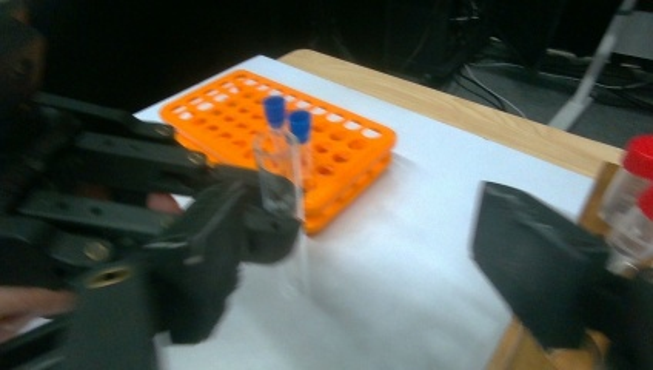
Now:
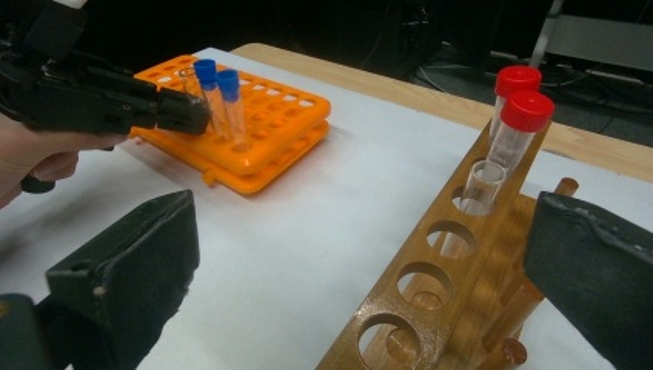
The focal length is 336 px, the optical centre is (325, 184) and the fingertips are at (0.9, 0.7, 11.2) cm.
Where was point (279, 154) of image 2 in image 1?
[344, 191]
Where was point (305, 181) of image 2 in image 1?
[368, 218]
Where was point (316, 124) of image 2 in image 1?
[381, 156]
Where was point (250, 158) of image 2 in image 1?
[317, 197]
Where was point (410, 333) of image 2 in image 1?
out of view
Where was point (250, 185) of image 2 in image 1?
[312, 223]
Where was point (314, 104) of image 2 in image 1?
[380, 134]
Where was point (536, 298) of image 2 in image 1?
out of view
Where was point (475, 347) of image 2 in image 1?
out of view
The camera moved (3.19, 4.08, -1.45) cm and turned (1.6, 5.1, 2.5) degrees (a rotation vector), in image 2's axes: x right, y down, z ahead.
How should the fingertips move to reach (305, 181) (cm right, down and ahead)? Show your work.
In image 1: (368, 218)
Lens distortion: small
Without the rotation = (368, 218) rotated by (-1.6, -5.1, -2.5) degrees = (340, 226)
Disparity in y = 226 - 181 = 45 px
Pixels from centre = 226 - 184 = 42 px
Depth = (focal length · move down - pixels from centre · move ahead) / disparity = (336 · 4.08 - 42 · (-1.45)) / 45 = (1370.88 - (-60.9)) / 45 = 1431.78 / 45 = 31.8 cm
Right of the camera = (x - centre x) · depth / focal length = (305 - 325) · 31.8 / 336 = -1.9 cm
Down from the camera = (y - centre y) · depth / focal length = (181 - 184) · 31.8 / 336 = -0.3 cm
From the fingertips = (right, down, depth) - fingertips = (-1.9, -0.3, 31.8) - (0.9, 0.7, 11.2) = (-2.8, -1.0, 20.6) cm
Between the fingers? no
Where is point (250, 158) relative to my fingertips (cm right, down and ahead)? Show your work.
In image 1: (317, 197)
Lens distortion: small
Without the rotation = (317, 197) rotated by (-1.6, -5.1, -2.5) degrees = (288, 208)
Disparity in y = 208 - 158 = 50 px
Pixels from centre = 208 - 184 = 24 px
Depth = (focal length · move down - pixels from centre · move ahead) / disparity = (336 · 4.08 - 24 · (-1.45)) / 50 = (1370.88 - (-34.8)) / 50 = 1405.68 / 50 = 28.1 cm
Right of the camera = (x - centre x) · depth / focal length = (250 - 325) · 28.1 / 336 = -6.3 cm
Down from the camera = (y - centre y) · depth / focal length = (158 - 184) · 28.1 / 336 = -2.2 cm
From the fingertips = (right, down, depth) - fingertips = (-6.3, -2.2, 28.1) - (0.9, 0.7, 11.2) = (-7.2, -2.9, 16.9) cm
Between the fingers? no
